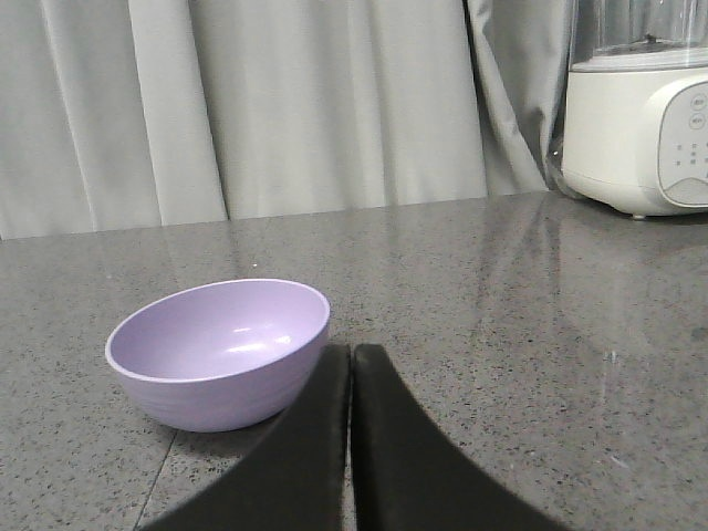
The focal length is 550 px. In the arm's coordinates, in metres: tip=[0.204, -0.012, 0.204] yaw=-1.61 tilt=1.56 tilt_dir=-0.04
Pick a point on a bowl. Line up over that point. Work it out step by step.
Bowl: pixel (219, 349)
Spot straight below the gripper: below the image
Gap right in the image ≈ -0.094 m
Gap up in the image ≈ 0.234 m
Image right, in the arm's axes = (cos(yaw), sin(yaw)) = (cos(-1.61), sin(-1.61)) = (-0.039, -0.999)
Image up, in the arm's axes = (-sin(yaw), cos(yaw)) = (0.999, -0.039)
Move = gap right × image right + gap up × image up = -0.094 × (-0.039, -0.999) + 0.234 × (0.999, -0.039) = (0.237, 0.085) m
Target = tip + move = (0.204, -0.012) + (0.237, 0.085) = (0.441, 0.073) m
Length of the move = √(0.237² + 0.085²) = 0.252 m
Lined up before moving (within 0.02 m)? 0.252 ≥ 0.02, so no
